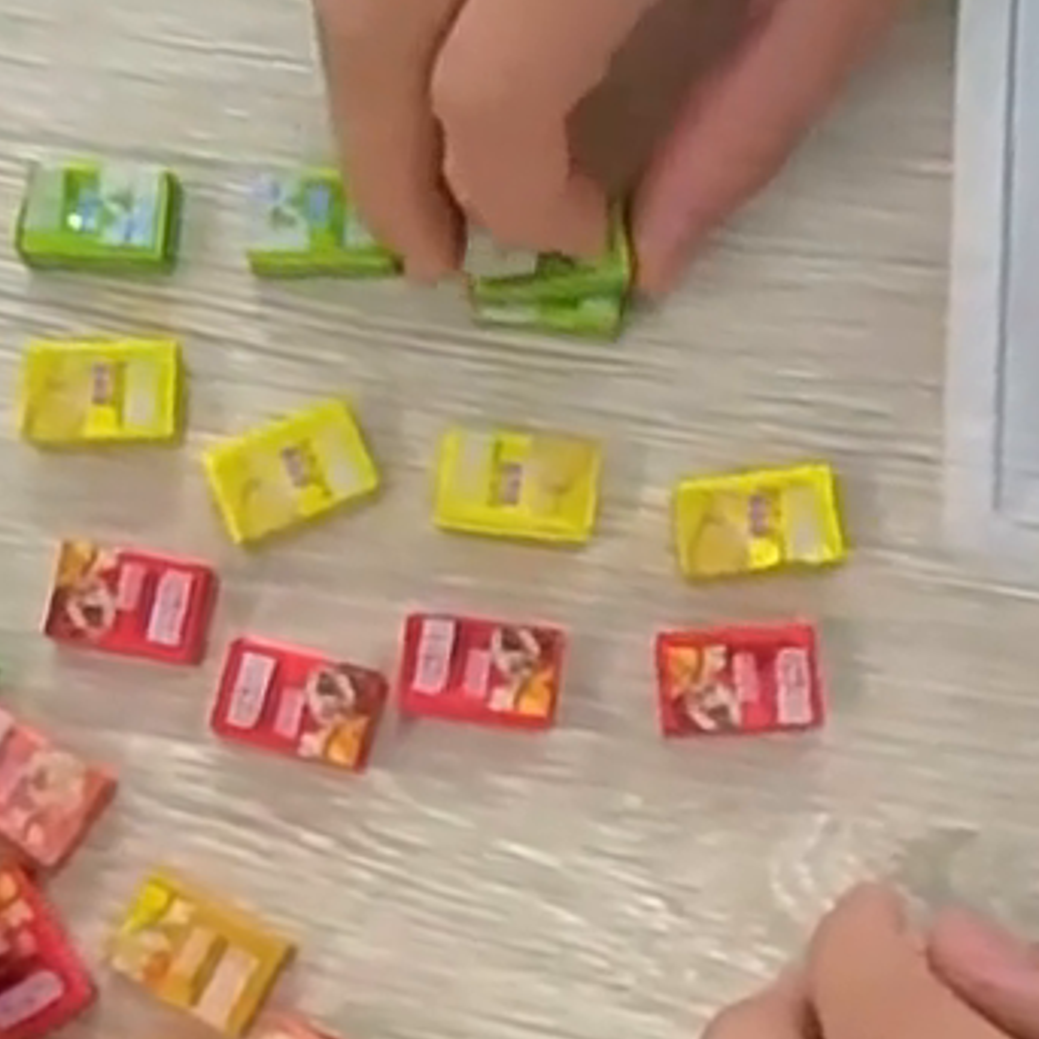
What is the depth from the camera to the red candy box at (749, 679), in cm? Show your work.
Edge pixels: (655, 680), (821, 680)
Real span parallel to the image plane ≈ 2.7 cm
Apparent span = 821 − 655 = 166 px
Focal length ≈ 1820 px
Distance from the camera = focal length × real span ÷ apparent span = 1820 × 2.7 ÷ 166 = 29.6 cm
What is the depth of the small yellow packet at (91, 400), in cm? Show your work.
Edge pixels: (17, 393), (185, 393)
Real span parallel to the image plane ≈ 2.9 cm
Apparent span = 185 − 17 = 168 px
Distance from the camera = focal length × real span ÷ apparent span = 1820 × 2.9 ÷ 168 = 31.4 cm
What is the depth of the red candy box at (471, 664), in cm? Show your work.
Edge pixels: (399, 661), (561, 680)
Real span parallel to the image plane ≈ 2.7 cm
Apparent span = √((561 − 399)² + (680 − 661)²) = 163 px
Distance from the camera = focal length × real span ÷ apparent span = 1820 × 2.7 ÷ 163 = 30.1 cm
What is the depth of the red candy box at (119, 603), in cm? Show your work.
Edge pixels: (49, 587), (212, 620)
Real span parallel to the image plane ≈ 2.7 cm
Apparent span = √((212 − 49)² + (620 − 587)²) = 166 px
Distance from the camera = focal length × real span ÷ apparent span = 1820 × 2.7 ÷ 166 = 29.6 cm
